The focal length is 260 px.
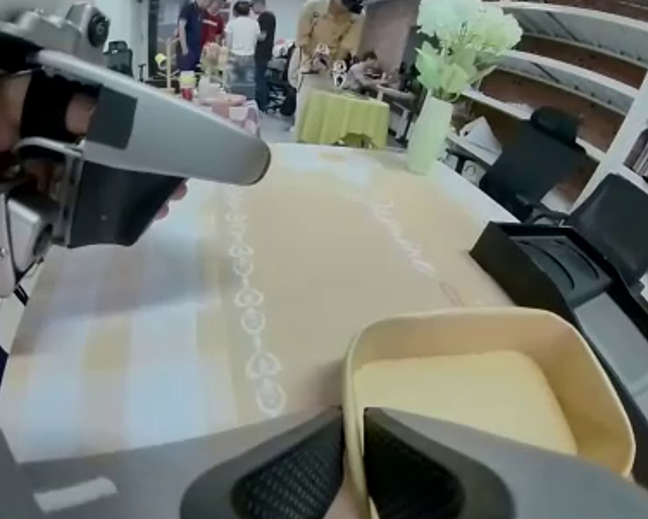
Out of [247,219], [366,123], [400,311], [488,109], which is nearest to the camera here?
[400,311]

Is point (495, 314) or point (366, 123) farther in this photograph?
point (366, 123)

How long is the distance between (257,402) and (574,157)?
170.7 cm

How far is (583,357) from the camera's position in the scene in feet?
0.369

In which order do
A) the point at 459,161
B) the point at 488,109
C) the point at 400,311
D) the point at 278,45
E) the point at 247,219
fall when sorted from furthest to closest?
the point at 278,45 → the point at 488,109 → the point at 459,161 → the point at 247,219 → the point at 400,311

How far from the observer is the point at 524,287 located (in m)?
0.193

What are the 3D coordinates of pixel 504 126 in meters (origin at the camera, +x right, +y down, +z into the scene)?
(1.651, -1.294, 1.972)

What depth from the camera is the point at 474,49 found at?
0.868 feet

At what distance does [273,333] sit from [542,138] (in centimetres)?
178.5

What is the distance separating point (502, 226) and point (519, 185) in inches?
56.51

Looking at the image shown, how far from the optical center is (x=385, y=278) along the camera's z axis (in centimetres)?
20.8

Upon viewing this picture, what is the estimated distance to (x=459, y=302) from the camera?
7.74 inches

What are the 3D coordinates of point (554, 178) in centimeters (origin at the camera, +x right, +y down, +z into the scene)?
(122.3, -46.9, 106.4)

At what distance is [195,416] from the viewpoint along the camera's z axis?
113 millimetres

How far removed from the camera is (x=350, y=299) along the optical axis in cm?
18.7

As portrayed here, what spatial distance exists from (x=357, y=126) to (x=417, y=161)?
4.809 feet

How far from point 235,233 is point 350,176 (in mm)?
197

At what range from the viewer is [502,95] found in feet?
6.780

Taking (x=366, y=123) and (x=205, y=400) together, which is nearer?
(x=205, y=400)

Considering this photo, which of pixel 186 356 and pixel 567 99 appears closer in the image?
pixel 186 356

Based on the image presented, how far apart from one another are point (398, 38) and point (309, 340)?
5209 millimetres

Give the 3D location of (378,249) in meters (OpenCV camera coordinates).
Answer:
(0.050, -0.010, 0.237)

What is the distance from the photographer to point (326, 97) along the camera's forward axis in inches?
62.99
